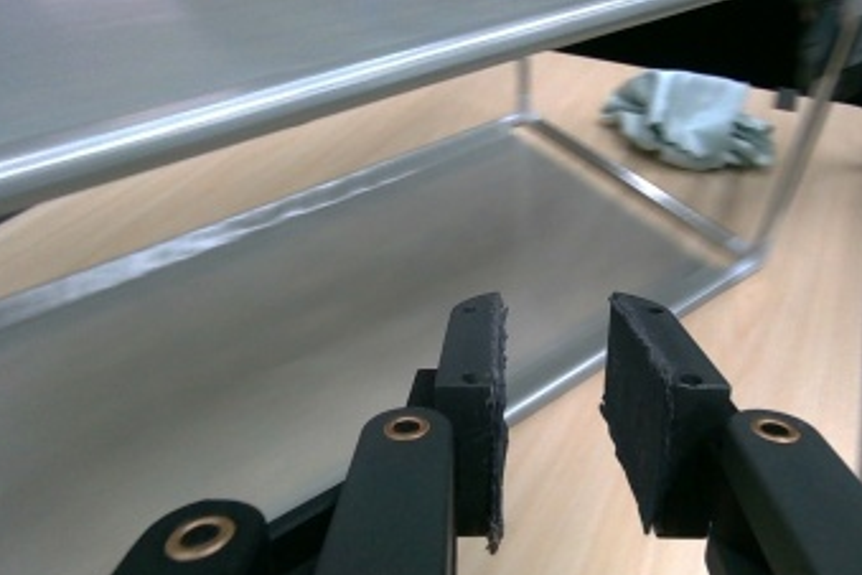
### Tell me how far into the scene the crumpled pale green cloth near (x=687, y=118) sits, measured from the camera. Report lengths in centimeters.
48 cm, roughly.

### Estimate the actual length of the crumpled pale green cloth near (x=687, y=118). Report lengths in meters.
Roughly 0.15 m.

